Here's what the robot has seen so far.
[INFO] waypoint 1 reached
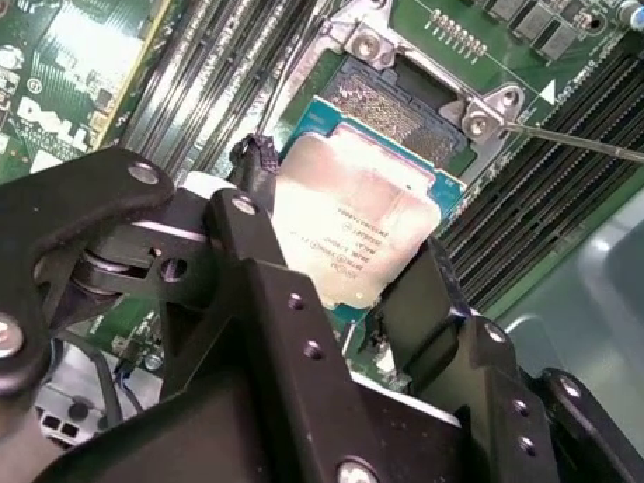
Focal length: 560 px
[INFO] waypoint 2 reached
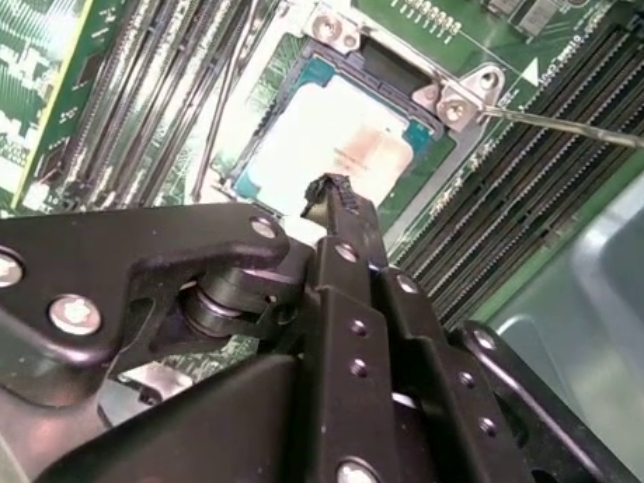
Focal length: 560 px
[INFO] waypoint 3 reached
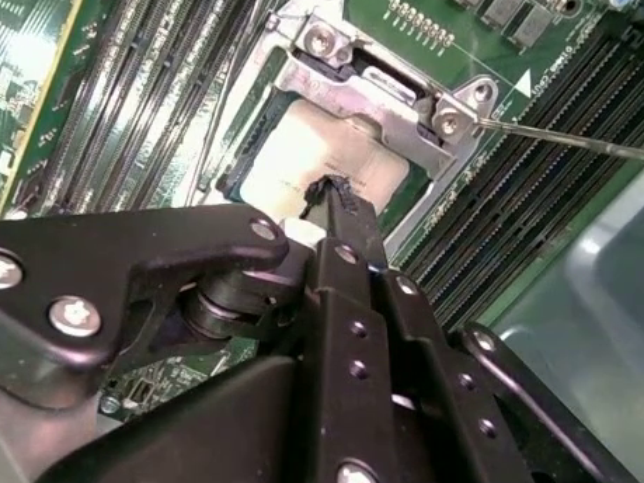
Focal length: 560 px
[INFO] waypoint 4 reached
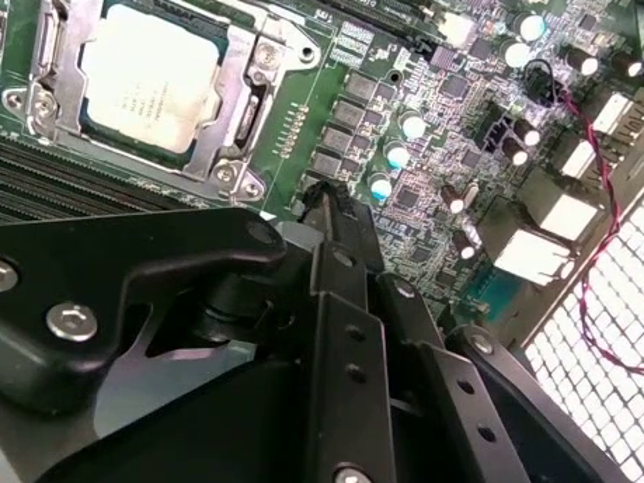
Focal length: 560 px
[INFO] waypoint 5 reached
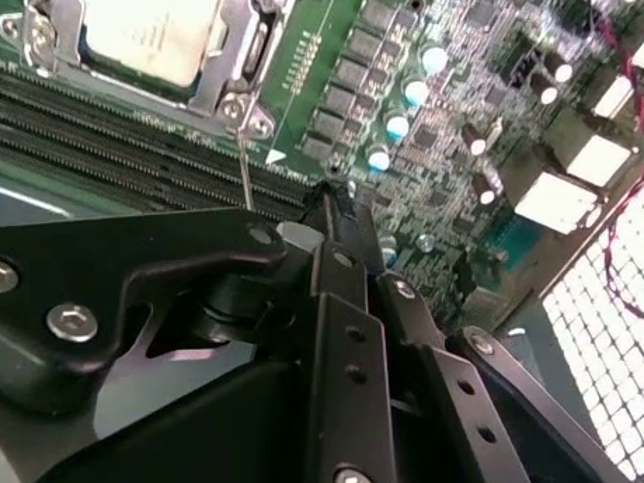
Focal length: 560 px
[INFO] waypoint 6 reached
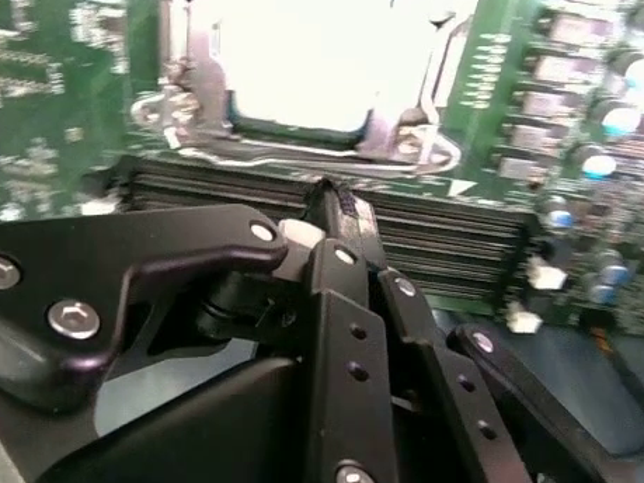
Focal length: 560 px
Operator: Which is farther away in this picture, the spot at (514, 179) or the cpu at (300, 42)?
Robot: The spot at (514, 179)
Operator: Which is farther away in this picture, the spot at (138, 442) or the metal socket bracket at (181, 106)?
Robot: The metal socket bracket at (181, 106)
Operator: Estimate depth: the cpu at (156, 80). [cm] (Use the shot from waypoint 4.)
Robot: Approx. 19 cm
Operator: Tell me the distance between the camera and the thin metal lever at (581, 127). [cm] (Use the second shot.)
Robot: Approx. 13 cm
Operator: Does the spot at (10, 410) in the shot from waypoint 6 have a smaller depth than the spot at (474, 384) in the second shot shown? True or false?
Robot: True
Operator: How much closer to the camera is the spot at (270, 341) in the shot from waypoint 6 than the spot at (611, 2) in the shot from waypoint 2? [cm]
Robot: 5 cm
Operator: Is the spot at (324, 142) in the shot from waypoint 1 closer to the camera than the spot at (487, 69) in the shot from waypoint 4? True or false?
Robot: True
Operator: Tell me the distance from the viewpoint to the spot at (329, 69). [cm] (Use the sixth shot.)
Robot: Approx. 16 cm
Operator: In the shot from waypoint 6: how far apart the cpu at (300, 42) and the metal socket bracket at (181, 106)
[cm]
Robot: Approx. 4 cm
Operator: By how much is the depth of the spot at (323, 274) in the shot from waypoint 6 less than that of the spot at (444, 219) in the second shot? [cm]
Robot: 9 cm
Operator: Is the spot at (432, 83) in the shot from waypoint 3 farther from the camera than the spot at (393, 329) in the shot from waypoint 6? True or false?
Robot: True
